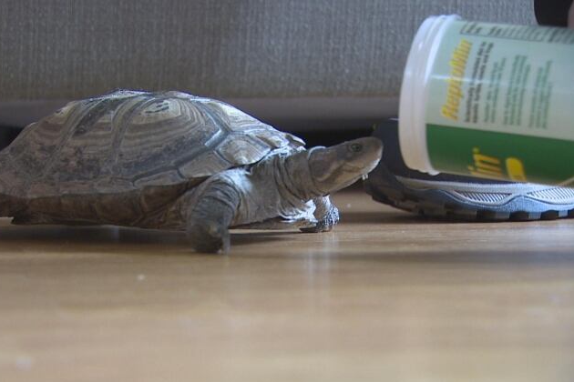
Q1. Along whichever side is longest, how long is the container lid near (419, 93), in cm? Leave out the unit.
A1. 7.8

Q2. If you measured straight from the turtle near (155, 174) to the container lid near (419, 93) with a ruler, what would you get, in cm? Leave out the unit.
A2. 17.9

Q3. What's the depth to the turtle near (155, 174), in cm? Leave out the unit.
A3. 83.2

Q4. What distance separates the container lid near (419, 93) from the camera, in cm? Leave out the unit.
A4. 72.6

